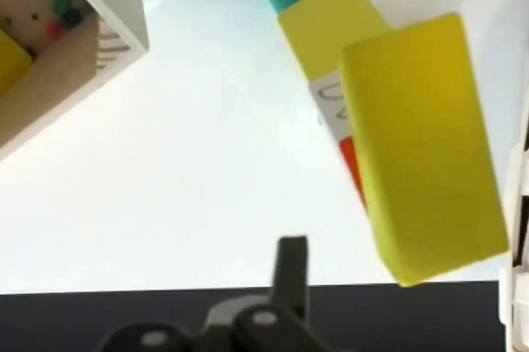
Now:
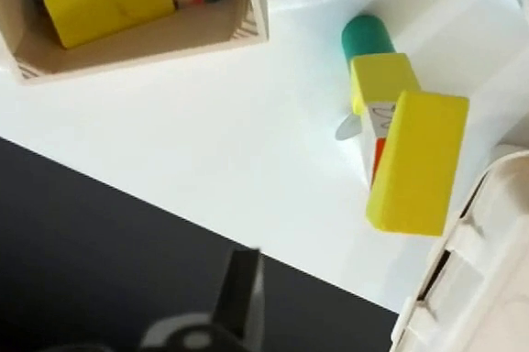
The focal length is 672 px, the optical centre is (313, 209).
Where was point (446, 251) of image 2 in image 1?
[525, 197]
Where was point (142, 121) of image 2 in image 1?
[79, 207]
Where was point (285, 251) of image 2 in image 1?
[329, 272]
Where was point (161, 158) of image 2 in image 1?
[126, 237]
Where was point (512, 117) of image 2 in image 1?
out of view
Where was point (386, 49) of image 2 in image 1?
out of view
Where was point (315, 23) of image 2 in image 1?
out of view
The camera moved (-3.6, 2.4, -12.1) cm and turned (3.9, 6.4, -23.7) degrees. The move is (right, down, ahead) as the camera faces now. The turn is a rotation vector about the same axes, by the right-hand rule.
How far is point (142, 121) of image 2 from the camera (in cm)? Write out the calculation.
In image 1: (79, 207)
Lens distortion: small
Corrected for the turn = (79, 207) rotated by (-3.9, -6.4, 23.7) degrees = (6, 139)
Disparity in x = 6 - 142 = -136 px
Pixels from centre = 6 - 313 = -307 px
Depth = (focal length × move right - pixels from centre × move ahead) / disparity = (672 × (-3.6) - (-307) × (-12.1)) / (-136) = (-2419.2 - 3714.7) / (-136) = -6133.9 / (-136) = 45.1 cm
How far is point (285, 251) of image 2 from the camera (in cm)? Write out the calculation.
In image 1: (329, 272)
Lens distortion: small
Corrected for the turn = (329, 272) rotated by (-3.9, -6.4, 23.7) degrees = (219, 303)
Disparity in x = 219 - 285 = -66 px
Pixels from centre = 219 - 313 = -94 px
Depth = (focal length × move right - pixels from centre × move ahead) / disparity = (672 × (-3.6) - (-94) × (-12.1)) / (-66) = (-2419.2 - 1137.4) / (-66) = -3556.6 / (-66) = 53.9 cm
